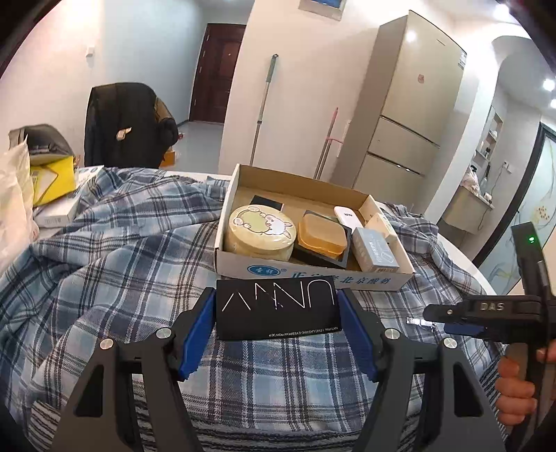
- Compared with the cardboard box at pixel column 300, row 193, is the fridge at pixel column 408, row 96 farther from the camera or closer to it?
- farther
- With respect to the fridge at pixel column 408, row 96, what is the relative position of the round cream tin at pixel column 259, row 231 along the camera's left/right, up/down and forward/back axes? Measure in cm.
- left by 78.2 cm / down by 80.7 cm / back by 67.9 cm
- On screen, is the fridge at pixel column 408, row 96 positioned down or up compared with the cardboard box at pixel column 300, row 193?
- up
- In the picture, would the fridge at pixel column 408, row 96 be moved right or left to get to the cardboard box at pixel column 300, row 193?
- left
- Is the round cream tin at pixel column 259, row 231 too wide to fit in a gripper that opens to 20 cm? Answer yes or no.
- no
